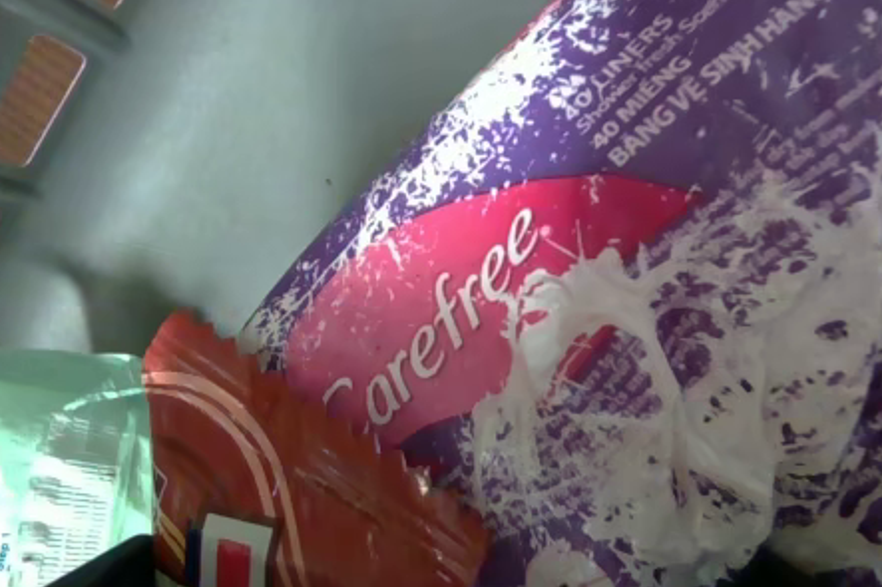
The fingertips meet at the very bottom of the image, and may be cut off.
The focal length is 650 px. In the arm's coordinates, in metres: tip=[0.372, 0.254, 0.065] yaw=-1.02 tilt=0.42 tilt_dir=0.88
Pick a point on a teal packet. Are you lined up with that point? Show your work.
Teal packet: pixel (8, 428)
Spot straight below the gripper: (429, 576)
Error right in the picture ≈ -0.075 m
Error up in the picture ≈ 0.018 m
Picture right, in the arm's axes = (cos(yaw), sin(yaw)) = (cos(-1.02), sin(-1.02)) = (0.523, -0.852)
Picture up, in the arm's axes = (-sin(yaw), cos(yaw)) = (0.852, 0.523)
Move = error right * picture right + error up * picture up = -0.075 * (0.523, -0.852) + 0.018 * (0.852, 0.523) = (-0.024, 0.073) m
Target = tip + move = (0.372, 0.254) + (-0.024, 0.073) = (0.348, 0.327) m
Length of the move = sqrt((-0.024)^2 + 0.073^2) = 0.077 m
Lined up (within 0.02 m)? 0.077 >= 0.02, so no
